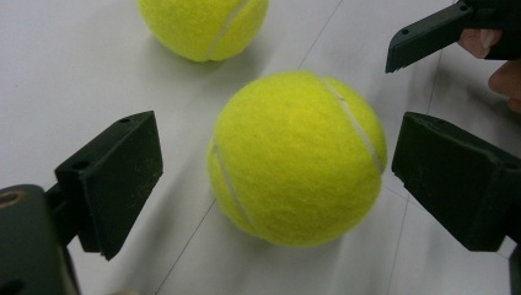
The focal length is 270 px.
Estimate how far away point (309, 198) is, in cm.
7.6
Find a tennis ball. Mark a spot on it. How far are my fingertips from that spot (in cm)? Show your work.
Where the fingertips would meet: pixel (272, 136), depth ~ 10.8 cm
Tennis ball: pixel (297, 157), depth ~ 7.5 cm
Forward = object depth - fingertip depth = 7.5 - 10.8 = -3.3 cm
Right of the fingertips ~ 0.6 cm
Down from the fingertips ~ 0.8 cm
Distance = sqrt(forward**2 + right**2 + down**2) = sqrt((-3.3)**2 + 0.6**2 + 0.8**2) = 3.4 cm
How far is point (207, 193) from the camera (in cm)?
12.6
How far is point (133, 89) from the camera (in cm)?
14.0
